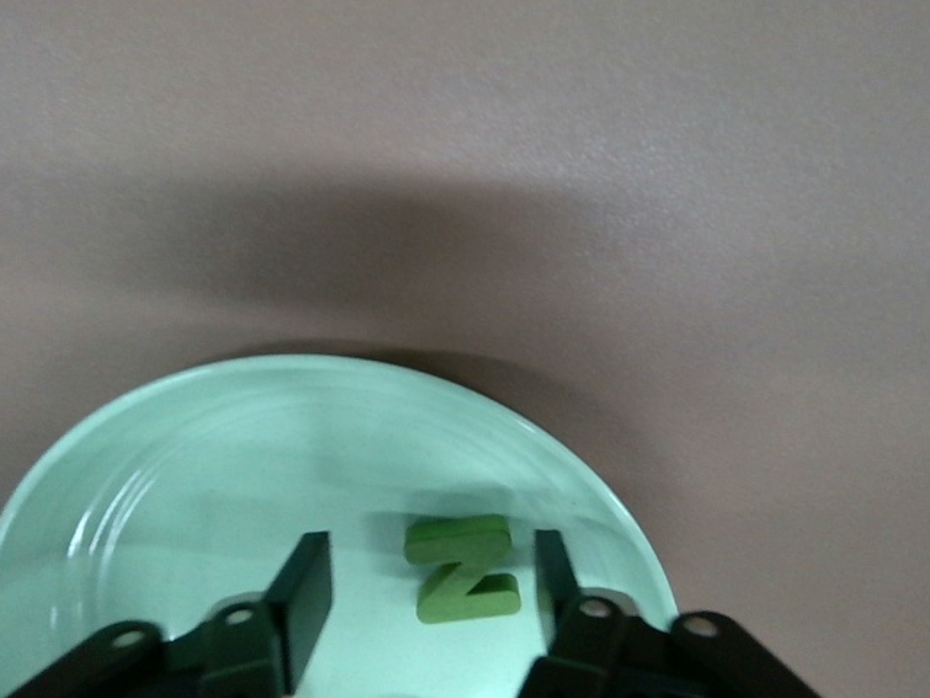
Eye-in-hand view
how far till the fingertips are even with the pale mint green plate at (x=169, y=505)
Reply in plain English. Close to 0.7 cm.
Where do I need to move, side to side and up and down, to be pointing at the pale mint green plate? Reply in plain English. 8.0 cm to the left and 1.3 cm up in the gripper's frame.
